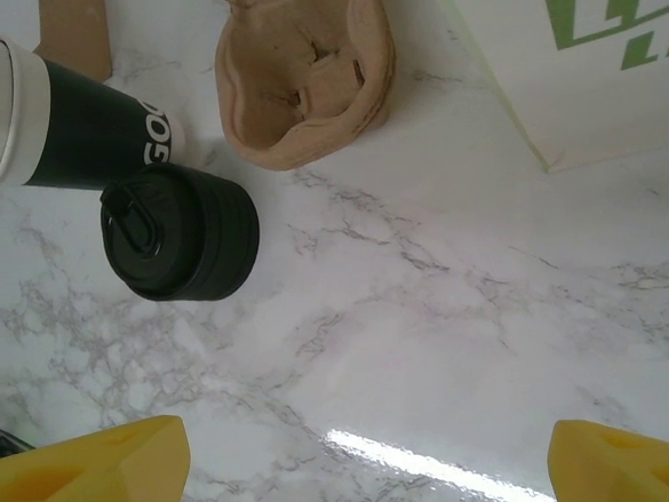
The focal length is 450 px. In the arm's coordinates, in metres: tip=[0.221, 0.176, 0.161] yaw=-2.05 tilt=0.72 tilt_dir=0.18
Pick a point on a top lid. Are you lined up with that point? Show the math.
Top lid: at (153, 233)
Going straight down, the gripper lands at: (513, 371)
Gap right in the picture ≈ -0.193 m
Gap up in the picture ≈ 0.076 m
Picture right, in the arm's axes = (cos(yaw), sin(yaw)) = (cos(-2.05), sin(-2.05)) = (-0.461, -0.887)
Picture up, in the arm's axes = (-sin(yaw), cos(yaw)) = (0.887, -0.461)
Move = gap right * picture right + gap up * picture up = -0.193 * (-0.461, -0.887) + 0.076 * (0.887, -0.461) = (0.156, 0.136) m
Target = tip + move = (0.221, 0.176) + (0.156, 0.136) = (0.377, 0.312) m
Distance to move = sqrt(0.156^2 + 0.136^2) = 0.207 m
Lined up (within 0.02 m)? 0.207 >= 0.02, so no
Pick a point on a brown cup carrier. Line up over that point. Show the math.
Brown cup carrier: at (305, 56)
Going straight down, the gripper lands at: (513, 371)
Gap right in the picture ≈ -0.113 m
Gap up in the picture ≈ 0.187 m
Picture right, in the arm's axes = (cos(yaw), sin(yaw)) = (cos(-2.05), sin(-2.05)) = (-0.461, -0.887)
Picture up, in the arm's axes = (-sin(yaw), cos(yaw)) = (0.887, -0.461)
Move = gap right * picture right + gap up * picture up = -0.113 * (-0.461, -0.887) + 0.187 * (0.887, -0.461) = (0.218, 0.014) m
Target = tip + move = (0.221, 0.176) + (0.218, 0.014) = (0.439, 0.190) m
Distance to move = sqrt(0.218^2 + 0.014^2) = 0.218 m
Lined up already (within 0.02 m)? 0.218 >= 0.02, so no
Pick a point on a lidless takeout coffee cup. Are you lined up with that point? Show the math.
Lidless takeout coffee cup: at (72, 132)
Going straight down, the gripper lands at: (513, 371)
Gap right in the picture ≈ -0.228 m
Gap up in the picture ≈ 0.134 m
Picture right, in the arm's axes = (cos(yaw), sin(yaw)) = (cos(-2.05), sin(-2.05)) = (-0.461, -0.887)
Picture up, in the arm's axes = (-sin(yaw), cos(yaw)) = (0.887, -0.461)
Move = gap right * picture right + gap up * picture up = -0.228 * (-0.461, -0.887) + 0.134 * (0.887, -0.461) = (0.224, 0.140) m
Target = tip + move = (0.221, 0.176) + (0.224, 0.140) = (0.445, 0.316) m
Distance to move = sqrt(0.224^2 + 0.140^2) = 0.264 m
Lined up (within 0.02 m)? 0.264 >= 0.02, so no
